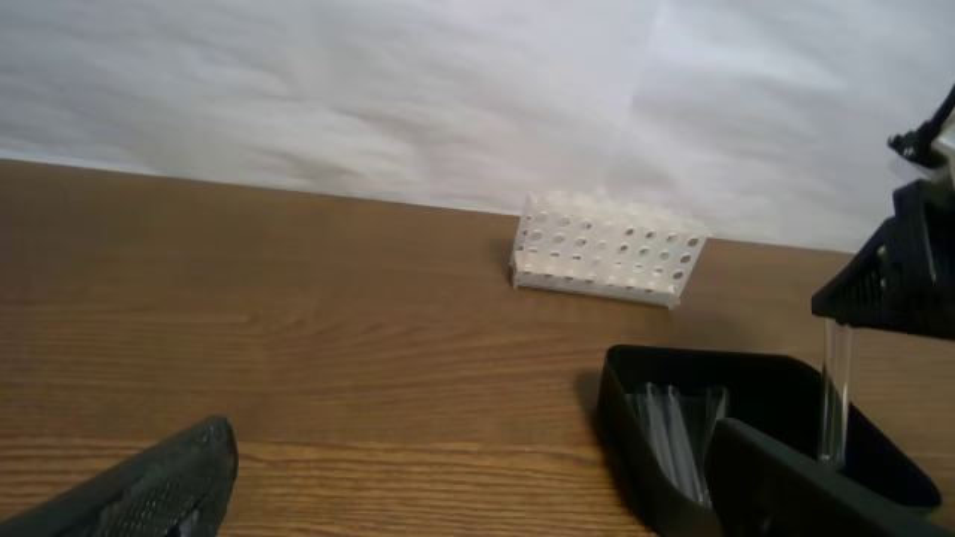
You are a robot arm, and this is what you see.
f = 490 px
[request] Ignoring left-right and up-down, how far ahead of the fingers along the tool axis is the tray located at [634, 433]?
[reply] 164 millimetres
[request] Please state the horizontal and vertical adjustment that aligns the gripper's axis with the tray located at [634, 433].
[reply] right by 97 millimetres / down by 156 millimetres
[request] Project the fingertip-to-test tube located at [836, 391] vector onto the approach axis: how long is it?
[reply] 206 millimetres
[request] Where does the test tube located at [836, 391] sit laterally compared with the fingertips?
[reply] right by 245 millimetres
